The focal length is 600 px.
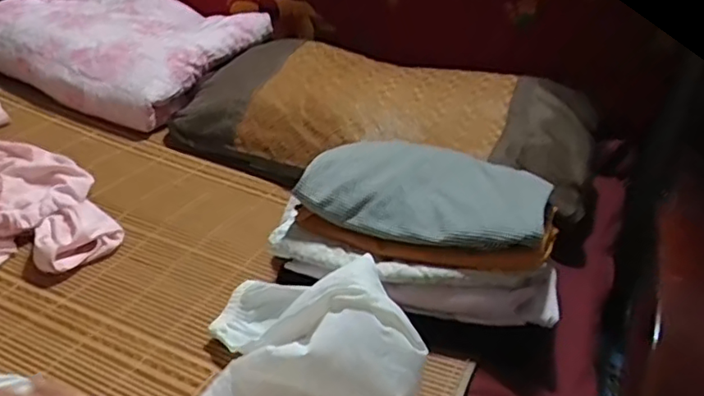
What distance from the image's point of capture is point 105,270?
2.356 ft

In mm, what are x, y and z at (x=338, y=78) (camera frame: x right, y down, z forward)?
(-23, -200, 1011)

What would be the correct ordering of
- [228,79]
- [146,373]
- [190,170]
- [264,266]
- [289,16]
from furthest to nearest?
[289,16]
[228,79]
[190,170]
[264,266]
[146,373]

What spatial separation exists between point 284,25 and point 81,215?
631 mm

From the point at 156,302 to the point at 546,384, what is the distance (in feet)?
1.382

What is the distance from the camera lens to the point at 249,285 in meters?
0.657

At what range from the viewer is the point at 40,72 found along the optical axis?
1.057 meters

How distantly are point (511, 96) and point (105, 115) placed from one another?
68.2cm

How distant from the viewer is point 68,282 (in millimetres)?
698

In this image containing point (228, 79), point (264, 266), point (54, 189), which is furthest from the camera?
point (228, 79)

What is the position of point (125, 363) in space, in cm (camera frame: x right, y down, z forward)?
(-22.1, 16.1, 58.9)

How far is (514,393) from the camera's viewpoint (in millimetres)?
565

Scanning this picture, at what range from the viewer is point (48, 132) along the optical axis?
1.020 metres

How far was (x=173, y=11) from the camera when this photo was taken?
1.226 metres

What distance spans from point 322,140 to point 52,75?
516 mm

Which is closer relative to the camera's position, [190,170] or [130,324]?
[130,324]

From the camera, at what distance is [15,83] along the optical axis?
110.3 cm

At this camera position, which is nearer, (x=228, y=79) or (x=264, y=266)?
(x=264, y=266)

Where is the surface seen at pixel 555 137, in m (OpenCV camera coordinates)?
(0.301, -0.089, 0.894)

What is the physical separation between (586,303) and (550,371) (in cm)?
18.9

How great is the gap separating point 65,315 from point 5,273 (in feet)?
0.393

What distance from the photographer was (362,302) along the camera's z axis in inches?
20.70

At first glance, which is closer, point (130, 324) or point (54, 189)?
point (130, 324)
